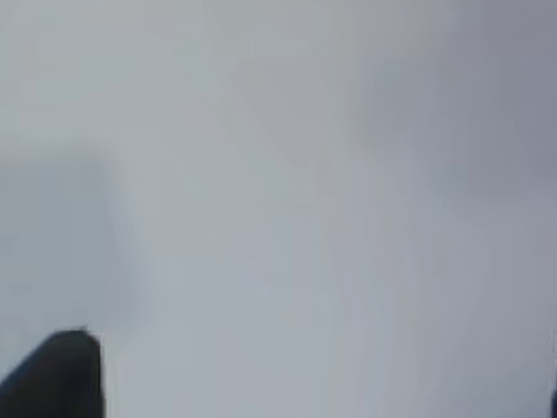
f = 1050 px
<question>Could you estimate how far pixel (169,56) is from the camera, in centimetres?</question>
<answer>Approximately 29.5 cm.</answer>
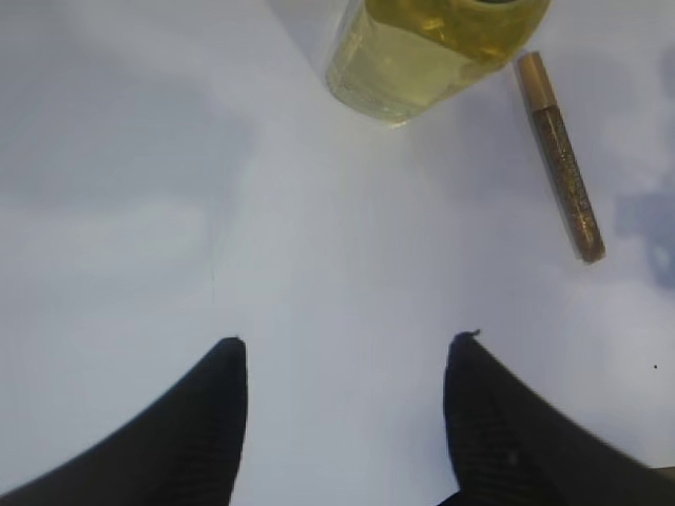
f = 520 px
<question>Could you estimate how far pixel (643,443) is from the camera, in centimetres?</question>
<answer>Approximately 33.7 cm.</answer>
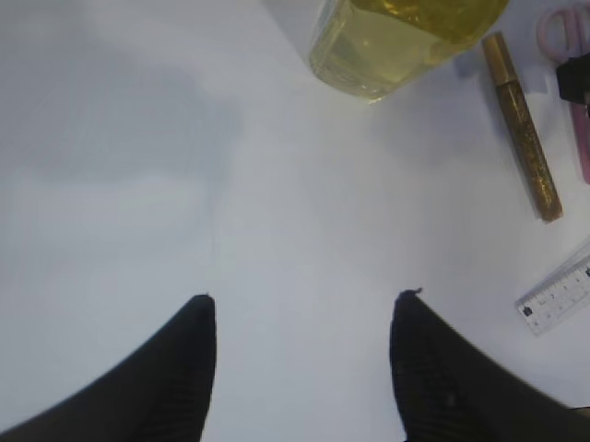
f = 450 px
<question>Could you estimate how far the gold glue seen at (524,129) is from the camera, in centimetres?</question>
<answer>Approximately 29.9 cm.</answer>
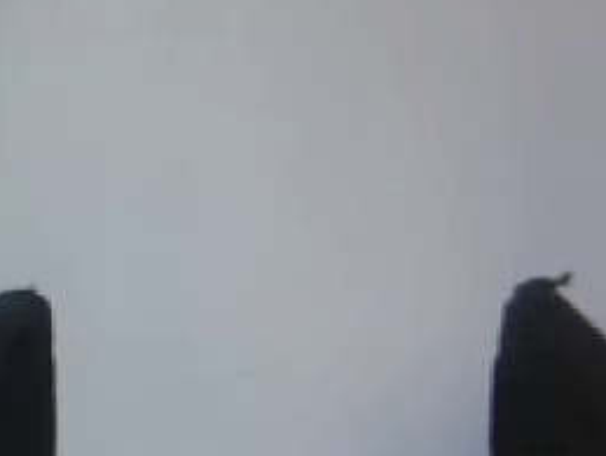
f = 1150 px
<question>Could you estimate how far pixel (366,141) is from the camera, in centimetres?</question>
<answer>Approximately 30.0 cm.</answer>
